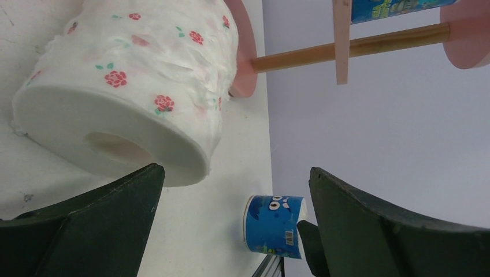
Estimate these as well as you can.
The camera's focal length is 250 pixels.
The pink board at (467, 14) is located 41cm from the end effector's fingertips.
The white roll at (121, 97) is located 7cm from the end effector's fingertips.
